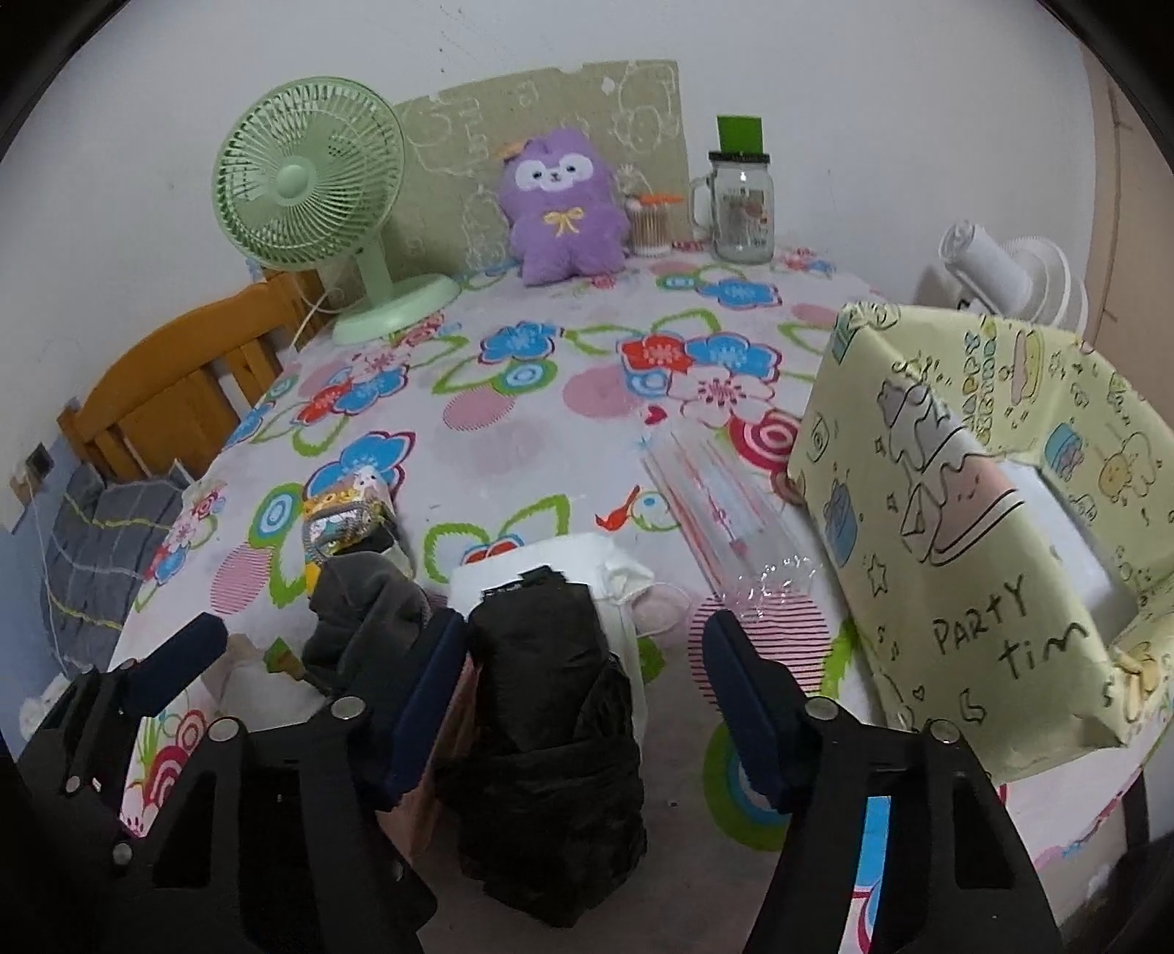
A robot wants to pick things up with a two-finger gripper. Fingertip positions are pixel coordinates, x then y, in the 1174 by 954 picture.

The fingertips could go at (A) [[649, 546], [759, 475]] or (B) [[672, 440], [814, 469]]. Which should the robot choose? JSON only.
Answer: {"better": "A", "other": "slips"}

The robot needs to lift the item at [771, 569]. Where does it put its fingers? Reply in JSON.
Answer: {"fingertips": [[643, 508], [810, 542]]}

